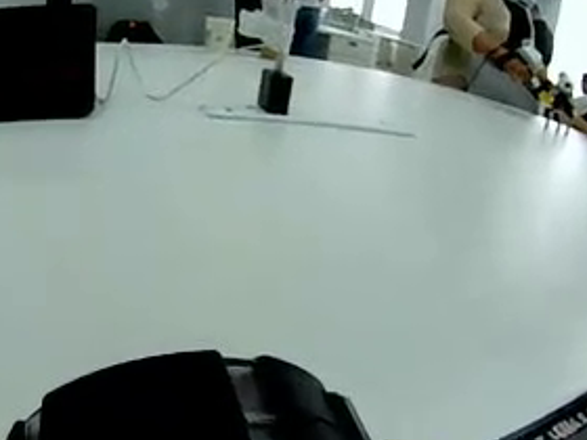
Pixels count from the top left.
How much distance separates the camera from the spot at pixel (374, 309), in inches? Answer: 9.9 inches
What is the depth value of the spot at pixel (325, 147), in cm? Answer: 48.7 centimeters
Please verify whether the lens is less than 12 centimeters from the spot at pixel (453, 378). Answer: no
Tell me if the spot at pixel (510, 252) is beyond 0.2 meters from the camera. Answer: yes
